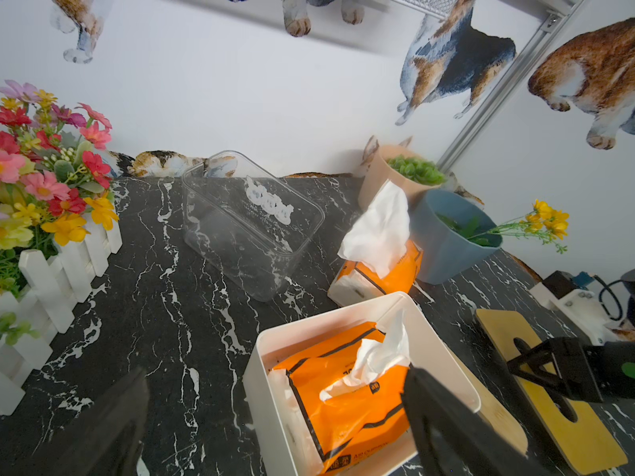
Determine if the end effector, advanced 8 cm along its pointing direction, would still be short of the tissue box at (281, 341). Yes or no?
yes
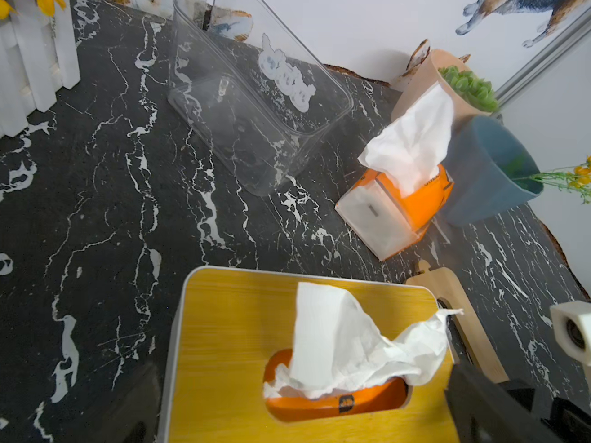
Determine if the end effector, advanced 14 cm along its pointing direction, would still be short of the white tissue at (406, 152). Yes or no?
yes
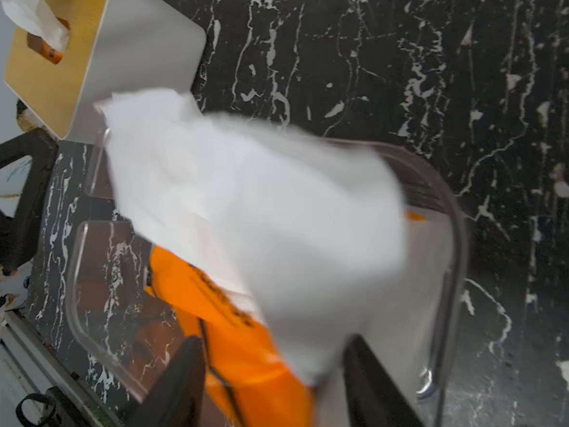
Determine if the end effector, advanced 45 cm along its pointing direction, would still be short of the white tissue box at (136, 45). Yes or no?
no
